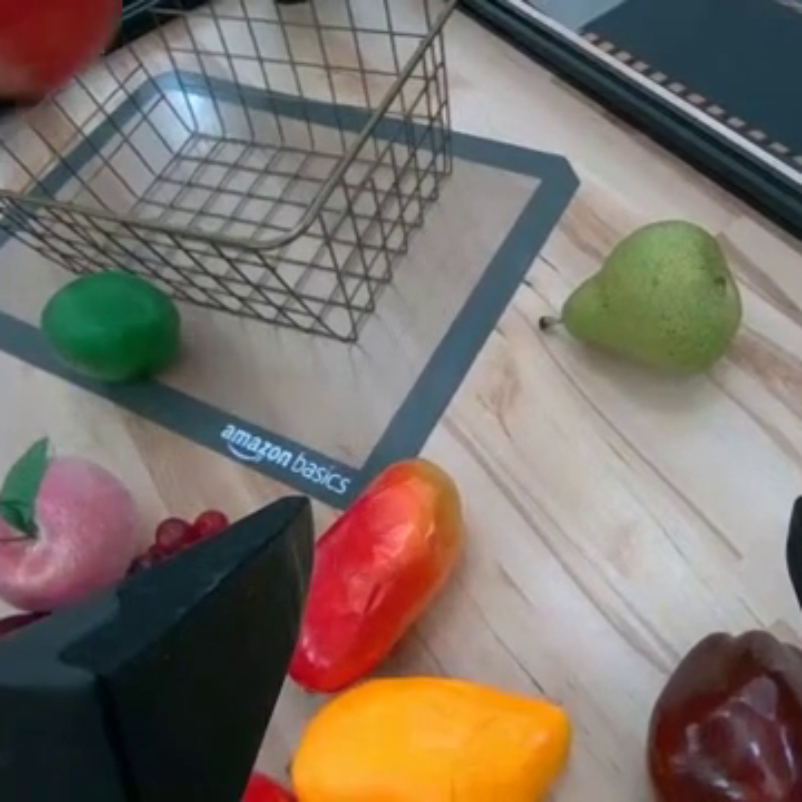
Operator: Check whether the width of the matte green pear is under 4 cm. True or false?
Robot: false
